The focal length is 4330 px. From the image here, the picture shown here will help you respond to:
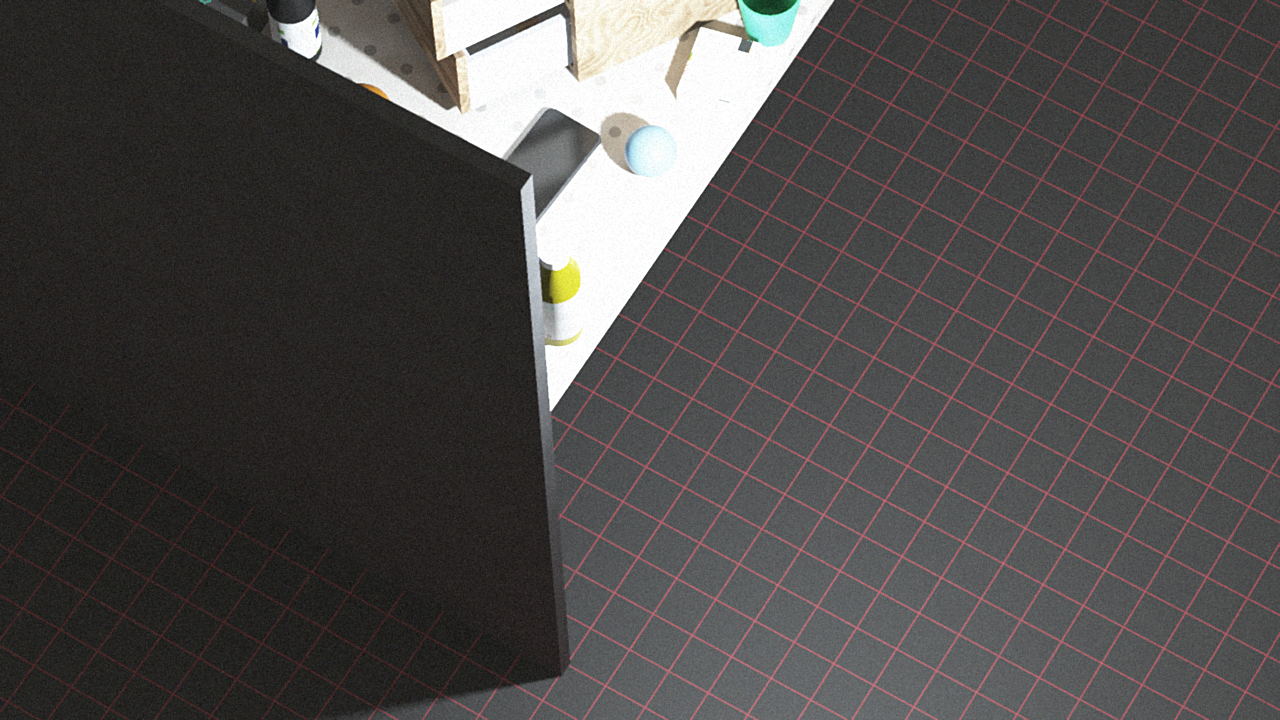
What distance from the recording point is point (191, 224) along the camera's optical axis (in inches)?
178.32

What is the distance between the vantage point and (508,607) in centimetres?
492.9

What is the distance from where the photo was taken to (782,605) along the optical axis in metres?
5.055

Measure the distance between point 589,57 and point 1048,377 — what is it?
86.2 centimetres

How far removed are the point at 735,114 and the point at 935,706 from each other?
798 millimetres

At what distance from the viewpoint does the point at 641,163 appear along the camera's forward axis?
14.932 feet

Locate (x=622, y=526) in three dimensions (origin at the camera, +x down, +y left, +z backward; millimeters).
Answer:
(196, 21, -5106)

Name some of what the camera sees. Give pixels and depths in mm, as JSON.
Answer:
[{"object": "bottle", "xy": [560, 294], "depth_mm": 4401}, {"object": "ball", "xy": [651, 151], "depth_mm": 4545}]

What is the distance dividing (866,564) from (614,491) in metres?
0.311

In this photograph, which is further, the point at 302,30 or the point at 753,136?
the point at 753,136

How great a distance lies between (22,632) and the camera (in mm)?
5056

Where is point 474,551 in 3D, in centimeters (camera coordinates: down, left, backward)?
(21.4, 18.5, -484.5)

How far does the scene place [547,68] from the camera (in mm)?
4630

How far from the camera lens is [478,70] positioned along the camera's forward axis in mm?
4561

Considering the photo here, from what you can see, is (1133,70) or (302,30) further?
(1133,70)

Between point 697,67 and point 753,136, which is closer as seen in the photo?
point 697,67

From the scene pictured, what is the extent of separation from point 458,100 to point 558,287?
30.7 cm

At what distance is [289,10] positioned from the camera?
4.566 m
